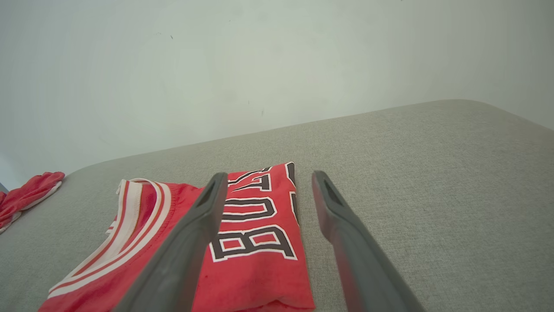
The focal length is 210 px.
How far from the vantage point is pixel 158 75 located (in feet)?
1.97

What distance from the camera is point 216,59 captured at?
568 millimetres

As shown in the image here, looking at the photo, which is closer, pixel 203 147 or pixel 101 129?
pixel 203 147

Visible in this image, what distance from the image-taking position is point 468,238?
172mm

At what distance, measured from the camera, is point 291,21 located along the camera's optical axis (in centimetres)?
51.0

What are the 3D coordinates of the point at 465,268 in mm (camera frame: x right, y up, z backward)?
(146, -75, -156)

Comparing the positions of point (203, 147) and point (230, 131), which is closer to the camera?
point (203, 147)

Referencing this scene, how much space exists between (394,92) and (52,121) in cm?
112.4

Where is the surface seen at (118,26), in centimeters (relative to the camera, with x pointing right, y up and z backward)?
(-42.5, 39.0, -54.7)

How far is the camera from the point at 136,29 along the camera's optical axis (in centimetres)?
54.8

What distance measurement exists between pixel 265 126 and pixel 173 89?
0.29 metres

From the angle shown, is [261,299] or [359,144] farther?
[359,144]

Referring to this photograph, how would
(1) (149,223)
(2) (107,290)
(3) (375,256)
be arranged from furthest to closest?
(1) (149,223) → (2) (107,290) → (3) (375,256)

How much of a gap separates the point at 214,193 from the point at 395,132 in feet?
1.09

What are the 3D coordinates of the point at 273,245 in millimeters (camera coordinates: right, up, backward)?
(-3, -58, -165)

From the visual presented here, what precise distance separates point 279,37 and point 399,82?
0.34 meters

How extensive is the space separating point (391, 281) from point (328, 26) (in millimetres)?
598

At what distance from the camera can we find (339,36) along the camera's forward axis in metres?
0.52

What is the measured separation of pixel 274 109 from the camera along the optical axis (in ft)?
2.04

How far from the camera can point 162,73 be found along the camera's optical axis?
1.966 feet

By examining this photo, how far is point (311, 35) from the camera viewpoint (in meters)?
0.52

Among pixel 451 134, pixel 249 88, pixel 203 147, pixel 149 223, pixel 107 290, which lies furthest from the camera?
pixel 249 88
